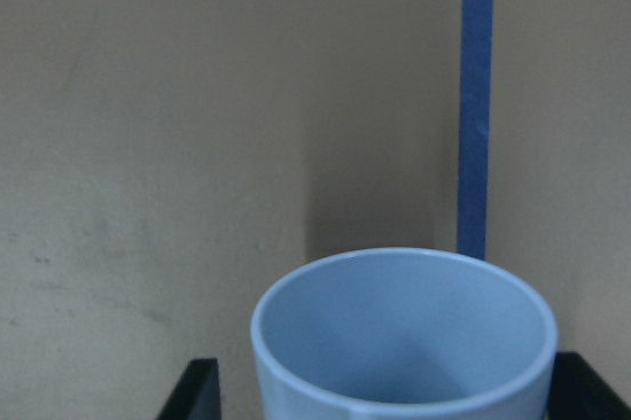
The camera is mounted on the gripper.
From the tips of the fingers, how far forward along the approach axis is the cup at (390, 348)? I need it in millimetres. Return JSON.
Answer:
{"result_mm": 13}
